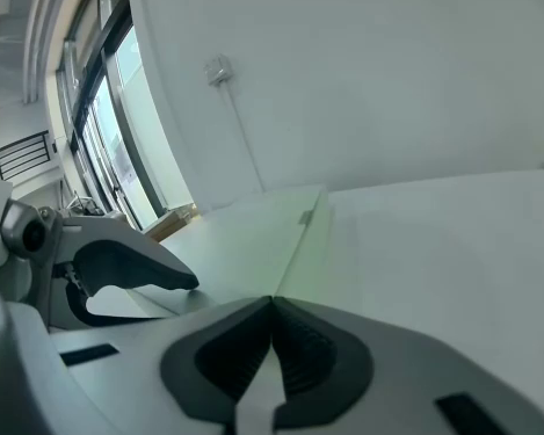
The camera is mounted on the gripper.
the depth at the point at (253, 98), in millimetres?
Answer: 490 millimetres
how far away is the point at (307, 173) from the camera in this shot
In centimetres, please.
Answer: 53.9 centimetres
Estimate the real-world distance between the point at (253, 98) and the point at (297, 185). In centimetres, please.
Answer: 32.4 centimetres
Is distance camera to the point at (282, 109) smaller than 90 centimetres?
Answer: Yes
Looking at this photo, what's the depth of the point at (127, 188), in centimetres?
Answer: 169.0 centimetres
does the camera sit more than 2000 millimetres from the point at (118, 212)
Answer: No
